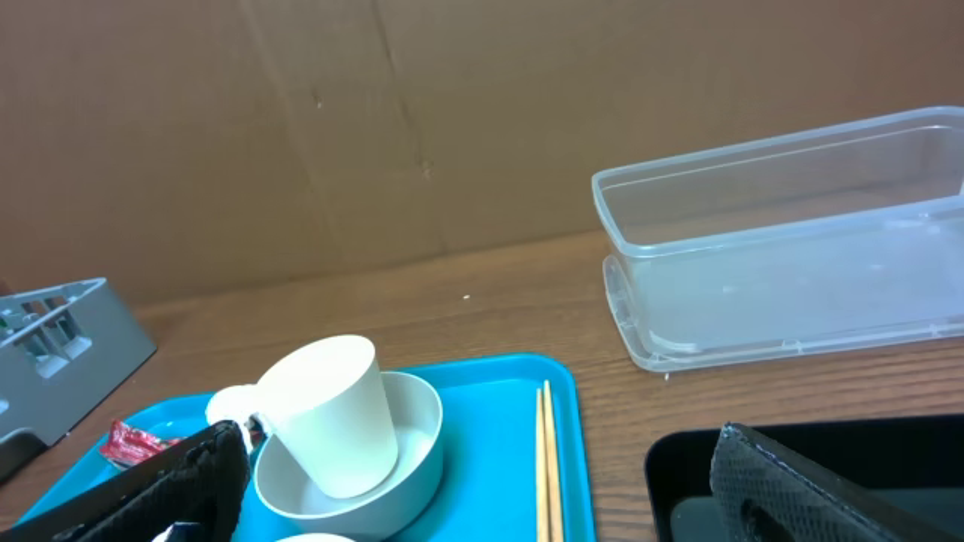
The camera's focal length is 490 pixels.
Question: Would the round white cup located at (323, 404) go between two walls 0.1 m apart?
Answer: Yes.

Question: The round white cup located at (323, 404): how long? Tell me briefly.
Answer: Around 0.102 m, longest side.

